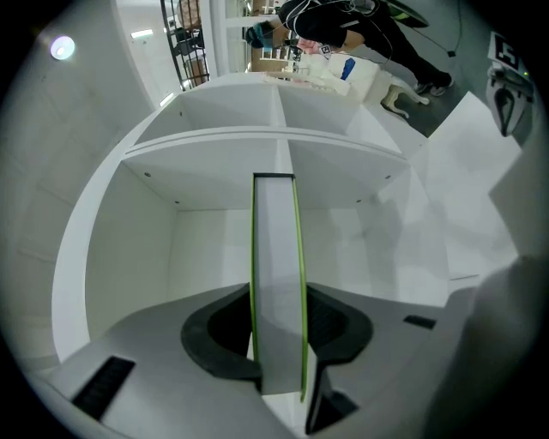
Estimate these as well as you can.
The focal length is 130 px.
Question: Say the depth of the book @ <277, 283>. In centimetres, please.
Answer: 7cm

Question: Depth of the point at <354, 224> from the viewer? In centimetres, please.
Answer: 40cm

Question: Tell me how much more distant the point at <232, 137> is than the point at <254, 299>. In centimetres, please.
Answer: 10cm

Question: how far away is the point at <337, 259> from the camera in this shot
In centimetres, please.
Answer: 36cm

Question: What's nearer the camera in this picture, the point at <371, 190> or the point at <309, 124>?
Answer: the point at <371, 190>

